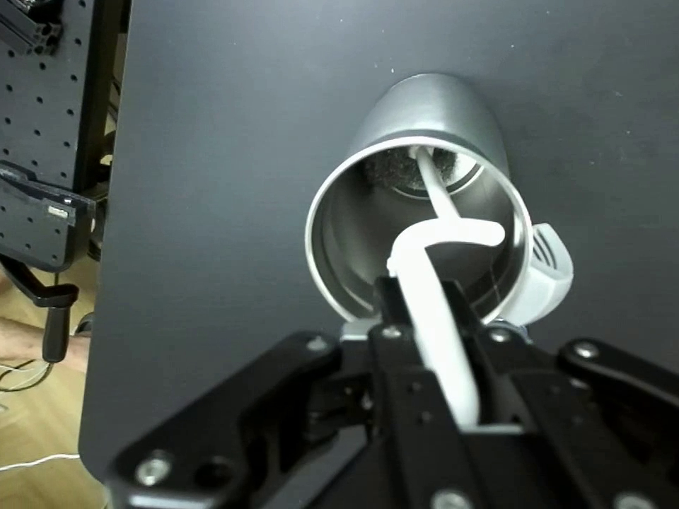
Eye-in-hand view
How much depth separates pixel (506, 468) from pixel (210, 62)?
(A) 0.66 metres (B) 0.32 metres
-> B
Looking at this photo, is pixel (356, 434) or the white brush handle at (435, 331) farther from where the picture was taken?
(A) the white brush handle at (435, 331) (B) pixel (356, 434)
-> B
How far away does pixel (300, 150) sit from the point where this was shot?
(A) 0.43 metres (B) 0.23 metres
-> A
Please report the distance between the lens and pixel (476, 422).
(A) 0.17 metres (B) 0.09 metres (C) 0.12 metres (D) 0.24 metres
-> C
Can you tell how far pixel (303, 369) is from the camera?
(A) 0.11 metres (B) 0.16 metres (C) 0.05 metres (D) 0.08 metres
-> A
